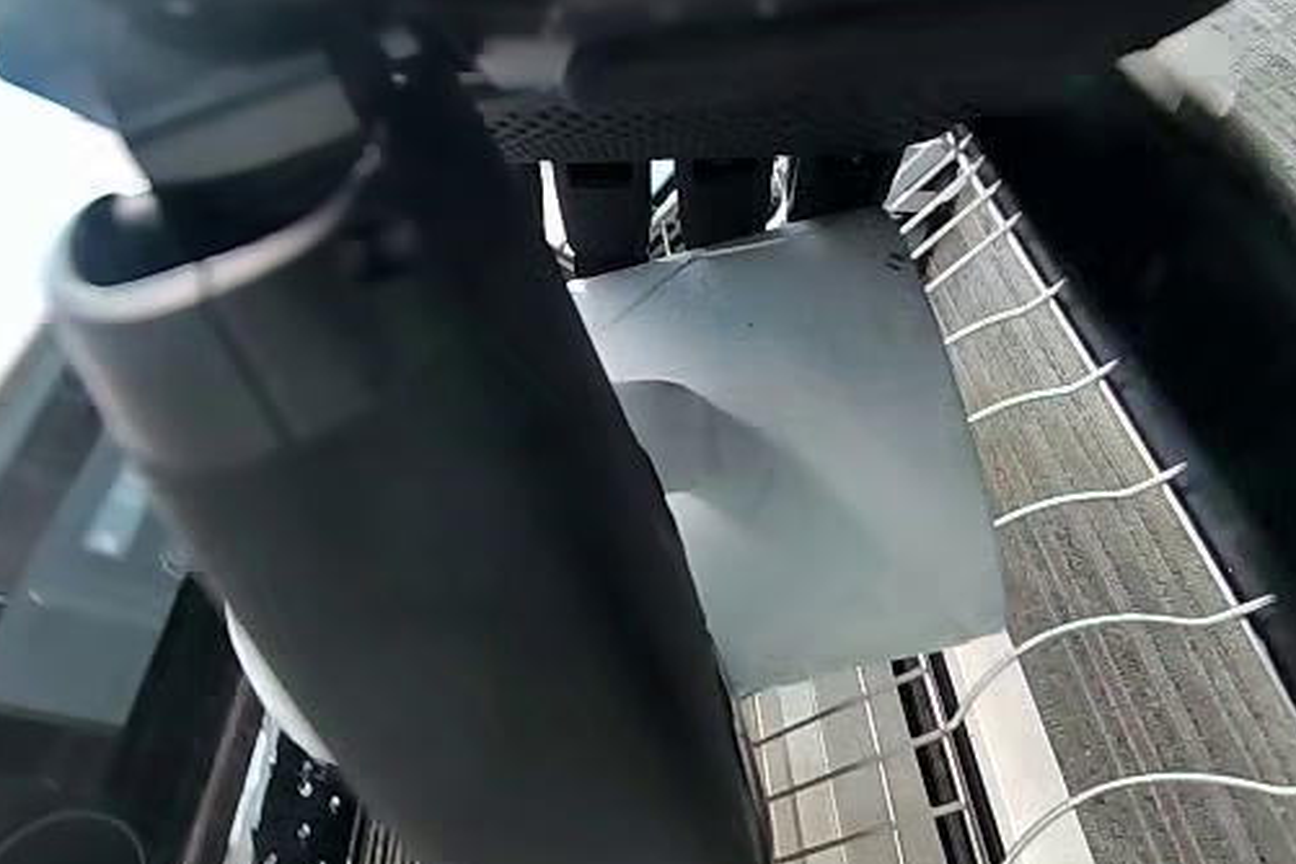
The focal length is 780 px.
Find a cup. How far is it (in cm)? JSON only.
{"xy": [818, 443], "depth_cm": 10.4}
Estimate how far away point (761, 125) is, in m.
0.079
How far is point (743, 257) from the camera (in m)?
0.120
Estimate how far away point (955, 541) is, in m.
0.105
